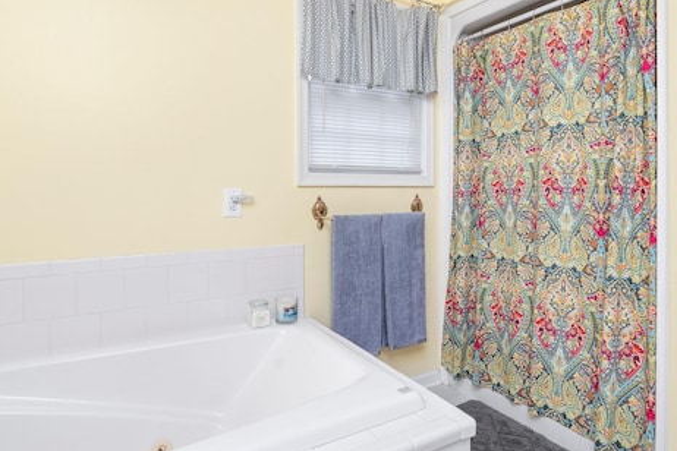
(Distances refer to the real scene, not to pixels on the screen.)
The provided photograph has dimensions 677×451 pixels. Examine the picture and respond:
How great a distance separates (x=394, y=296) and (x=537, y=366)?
758 millimetres

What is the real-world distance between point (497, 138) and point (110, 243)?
1836 mm

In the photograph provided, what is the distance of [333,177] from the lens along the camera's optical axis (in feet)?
6.86

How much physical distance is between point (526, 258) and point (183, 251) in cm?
158

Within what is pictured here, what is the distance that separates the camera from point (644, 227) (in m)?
1.46

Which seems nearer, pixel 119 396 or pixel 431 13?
pixel 119 396

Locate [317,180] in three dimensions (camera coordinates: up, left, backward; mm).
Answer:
(227, 99, -2051)

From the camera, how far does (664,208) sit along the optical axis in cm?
136

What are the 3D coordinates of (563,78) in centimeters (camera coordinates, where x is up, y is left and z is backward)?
(66, -100, -171)

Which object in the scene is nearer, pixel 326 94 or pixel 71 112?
pixel 71 112

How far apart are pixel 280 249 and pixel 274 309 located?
0.92 feet

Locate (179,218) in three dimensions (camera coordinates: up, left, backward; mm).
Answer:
(33, 660, -1788)

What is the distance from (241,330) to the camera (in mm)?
1850

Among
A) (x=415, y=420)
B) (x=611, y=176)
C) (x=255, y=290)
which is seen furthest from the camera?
(x=255, y=290)

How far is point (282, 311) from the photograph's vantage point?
192cm

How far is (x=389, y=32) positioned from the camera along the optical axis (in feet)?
6.84

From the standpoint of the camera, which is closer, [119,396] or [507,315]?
[119,396]

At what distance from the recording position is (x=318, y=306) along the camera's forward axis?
6.91ft

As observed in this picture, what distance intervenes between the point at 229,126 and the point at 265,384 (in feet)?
3.66

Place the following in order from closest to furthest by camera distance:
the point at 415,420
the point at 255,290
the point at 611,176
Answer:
the point at 415,420 → the point at 611,176 → the point at 255,290

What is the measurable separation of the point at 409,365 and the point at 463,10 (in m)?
2.04

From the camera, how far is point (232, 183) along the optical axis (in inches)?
73.9

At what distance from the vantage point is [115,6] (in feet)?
5.35
